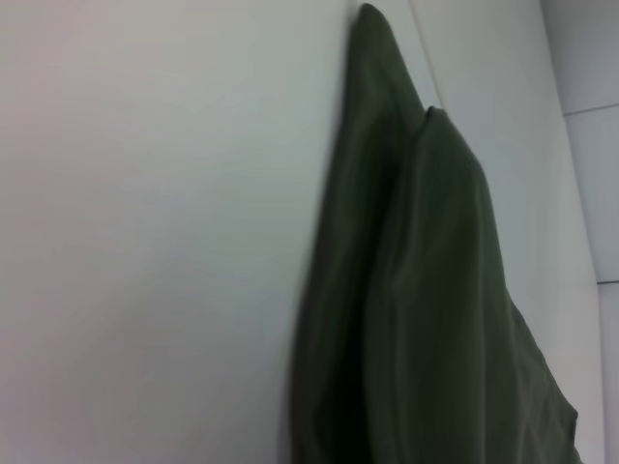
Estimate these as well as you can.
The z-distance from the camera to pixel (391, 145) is 0.241 meters.
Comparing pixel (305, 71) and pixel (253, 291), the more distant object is pixel (305, 71).
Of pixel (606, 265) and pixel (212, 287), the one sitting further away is pixel (606, 265).
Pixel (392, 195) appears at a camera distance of 0.233 meters.
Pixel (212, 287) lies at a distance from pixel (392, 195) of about 0.109 meters.
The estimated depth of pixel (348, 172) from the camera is 0.211 meters.
